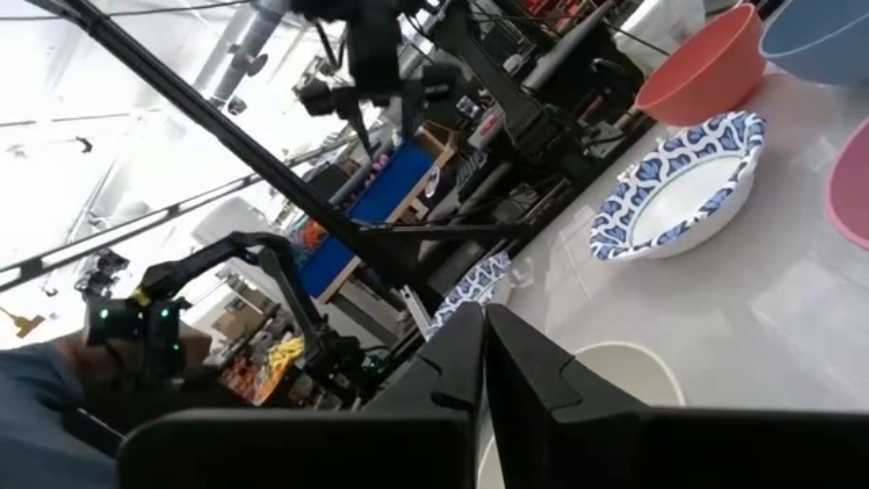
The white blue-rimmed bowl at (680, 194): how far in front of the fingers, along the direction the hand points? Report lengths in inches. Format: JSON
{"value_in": 14.3}
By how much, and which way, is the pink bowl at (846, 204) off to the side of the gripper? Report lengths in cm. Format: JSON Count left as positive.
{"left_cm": -20.6}
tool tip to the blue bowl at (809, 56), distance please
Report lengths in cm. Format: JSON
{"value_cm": 41.0}
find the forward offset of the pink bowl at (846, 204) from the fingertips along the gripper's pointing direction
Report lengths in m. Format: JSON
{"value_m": 0.128}
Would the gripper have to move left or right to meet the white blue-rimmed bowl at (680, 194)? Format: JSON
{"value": "right"}
